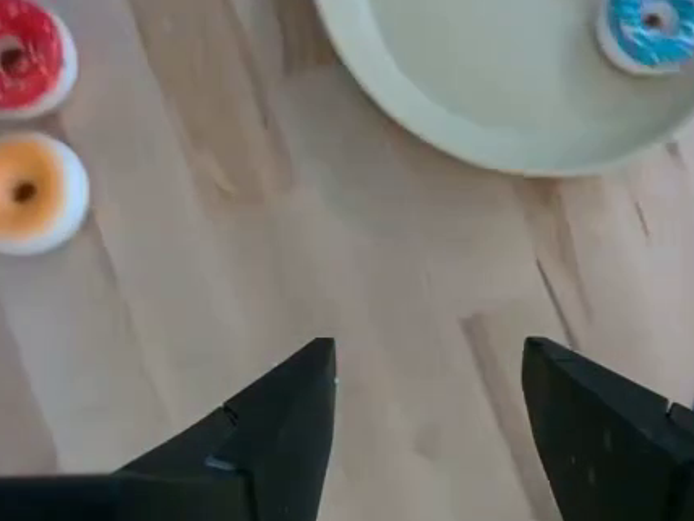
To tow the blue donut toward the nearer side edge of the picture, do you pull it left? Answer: no
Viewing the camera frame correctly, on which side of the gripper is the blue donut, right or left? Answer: right
